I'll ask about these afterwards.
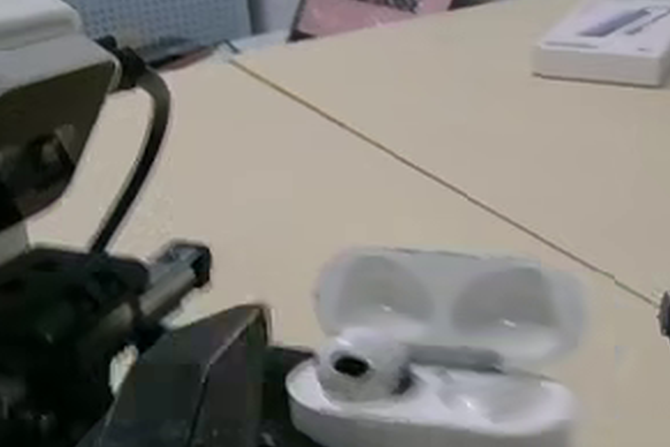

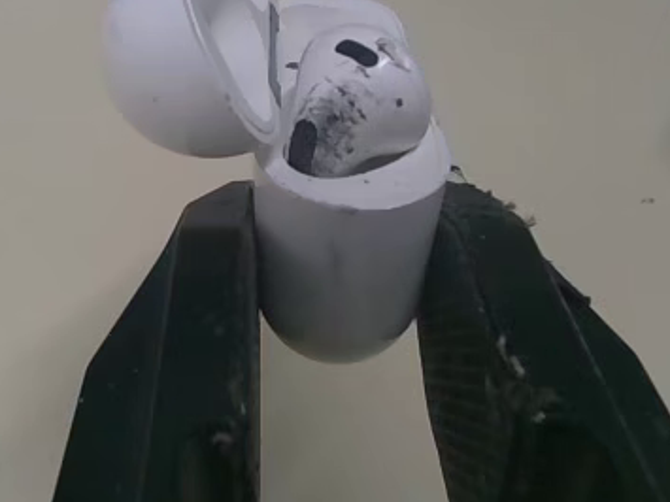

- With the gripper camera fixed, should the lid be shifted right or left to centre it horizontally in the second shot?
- right
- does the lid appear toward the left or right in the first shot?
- right
